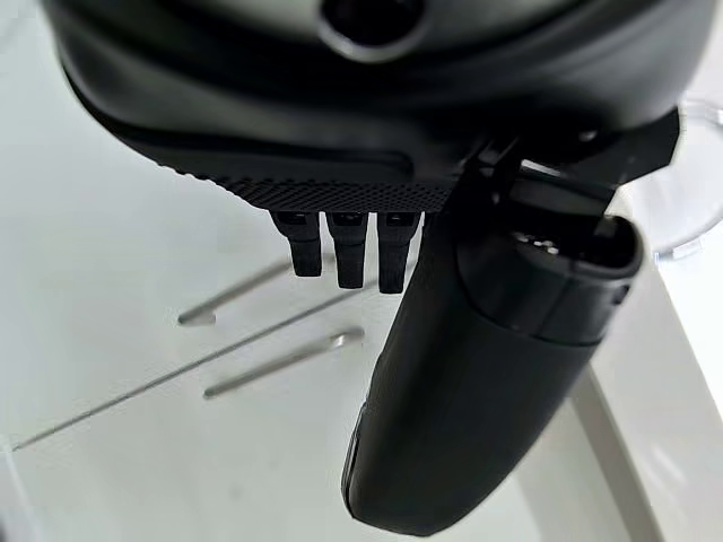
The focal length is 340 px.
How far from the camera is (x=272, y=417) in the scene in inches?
10.69

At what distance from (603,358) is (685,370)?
0.037 m

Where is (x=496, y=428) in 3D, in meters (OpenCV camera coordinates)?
(0.025, 0.030, 0.072)

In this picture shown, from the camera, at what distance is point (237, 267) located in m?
0.275

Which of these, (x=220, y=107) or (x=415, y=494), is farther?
(x=415, y=494)

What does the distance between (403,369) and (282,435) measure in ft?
0.761

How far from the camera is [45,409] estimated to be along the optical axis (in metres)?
0.355

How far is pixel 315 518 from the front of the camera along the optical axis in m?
0.265

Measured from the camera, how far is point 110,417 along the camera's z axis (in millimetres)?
327

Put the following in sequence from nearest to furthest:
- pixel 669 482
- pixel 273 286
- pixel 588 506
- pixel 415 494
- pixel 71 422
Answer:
pixel 415 494
pixel 669 482
pixel 588 506
pixel 273 286
pixel 71 422

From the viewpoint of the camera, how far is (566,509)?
20.8 centimetres

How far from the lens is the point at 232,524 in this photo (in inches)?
11.43

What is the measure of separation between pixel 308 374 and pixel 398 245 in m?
0.156

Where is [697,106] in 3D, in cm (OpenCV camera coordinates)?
(18.1, -10.0, 19.1)

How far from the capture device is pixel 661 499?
0.173 meters

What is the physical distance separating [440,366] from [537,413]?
0.070 feet

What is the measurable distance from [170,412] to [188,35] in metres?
0.342

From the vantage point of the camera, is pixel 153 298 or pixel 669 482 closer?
pixel 669 482

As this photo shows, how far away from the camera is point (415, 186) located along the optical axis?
7.6 centimetres

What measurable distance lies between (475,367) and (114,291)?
363mm

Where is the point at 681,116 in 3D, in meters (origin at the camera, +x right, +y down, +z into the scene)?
(0.169, -0.093, 0.190)

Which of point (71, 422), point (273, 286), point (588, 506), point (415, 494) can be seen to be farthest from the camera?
point (71, 422)

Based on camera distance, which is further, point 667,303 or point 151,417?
point 151,417
